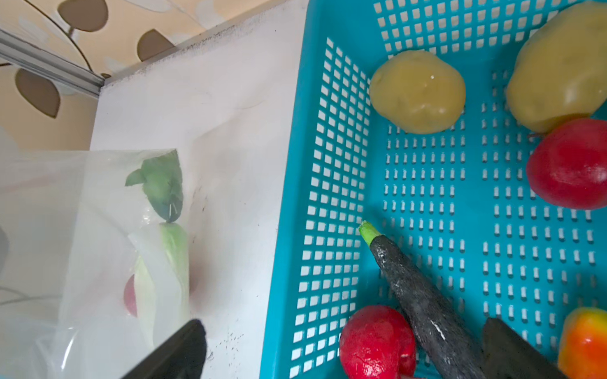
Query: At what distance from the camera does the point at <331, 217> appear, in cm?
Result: 23.6 centimetres.
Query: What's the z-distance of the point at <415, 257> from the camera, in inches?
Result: 9.7 inches.
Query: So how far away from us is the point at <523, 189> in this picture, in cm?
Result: 21.0 centimetres.
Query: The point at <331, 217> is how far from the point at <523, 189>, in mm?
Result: 164 millimetres.
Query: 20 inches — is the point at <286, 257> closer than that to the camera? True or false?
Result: True.
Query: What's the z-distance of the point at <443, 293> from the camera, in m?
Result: 0.230 metres.
